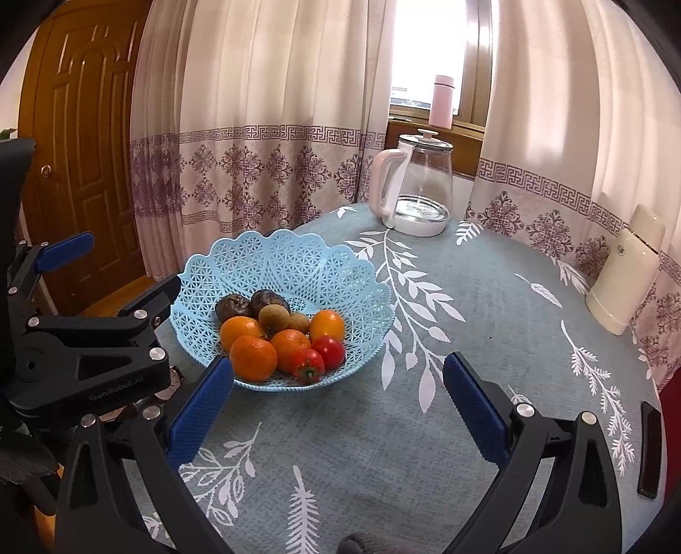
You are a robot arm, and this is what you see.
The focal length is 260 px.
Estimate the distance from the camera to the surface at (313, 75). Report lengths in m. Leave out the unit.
0.596
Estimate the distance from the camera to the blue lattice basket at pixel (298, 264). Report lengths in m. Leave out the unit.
0.332
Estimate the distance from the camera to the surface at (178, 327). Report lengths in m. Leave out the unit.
0.192
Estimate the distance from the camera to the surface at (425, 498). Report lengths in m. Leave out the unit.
0.138
